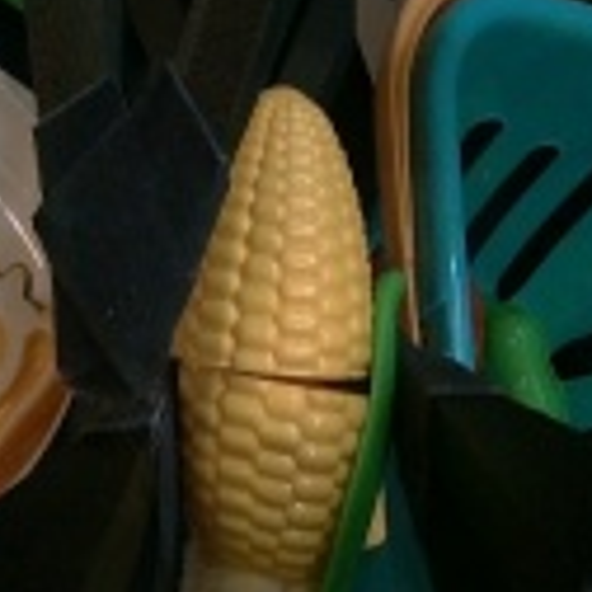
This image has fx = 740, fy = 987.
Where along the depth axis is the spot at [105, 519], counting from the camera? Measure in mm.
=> 87
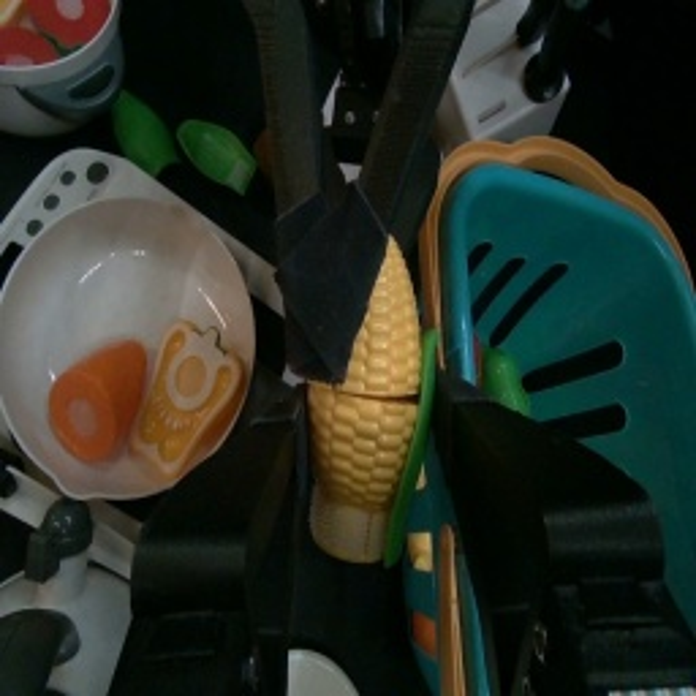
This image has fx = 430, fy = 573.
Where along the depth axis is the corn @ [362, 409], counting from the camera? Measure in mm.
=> 111
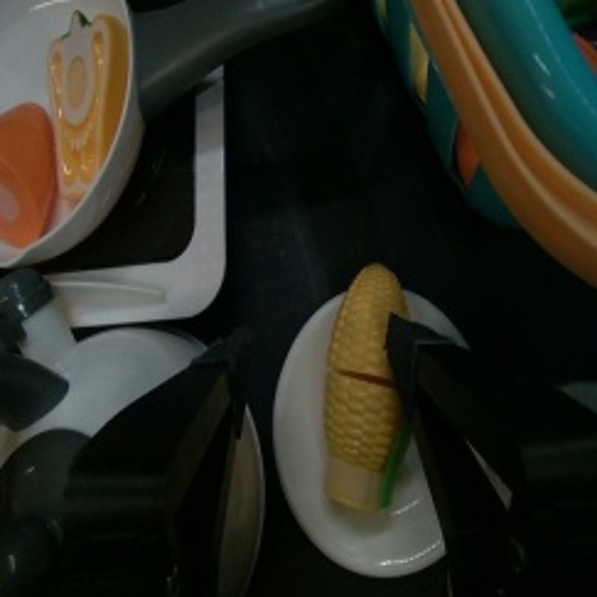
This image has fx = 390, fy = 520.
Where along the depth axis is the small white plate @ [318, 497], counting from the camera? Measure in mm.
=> 179
